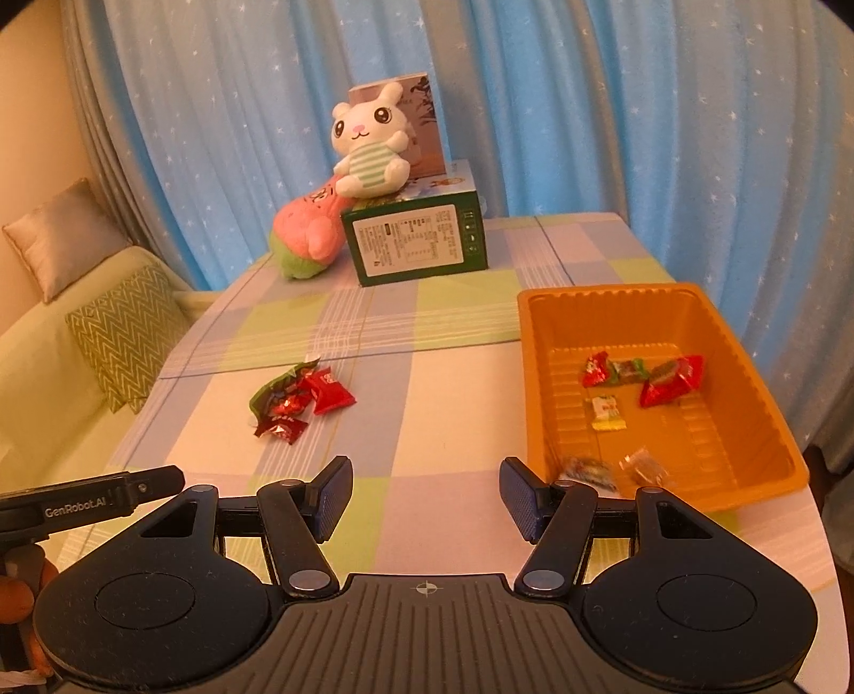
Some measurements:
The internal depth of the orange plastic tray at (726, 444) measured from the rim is 0.066 m.
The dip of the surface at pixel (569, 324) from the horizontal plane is 73°.
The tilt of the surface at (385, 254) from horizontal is 86°.
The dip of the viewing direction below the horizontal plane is 37°.
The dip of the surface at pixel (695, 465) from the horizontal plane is 1°.
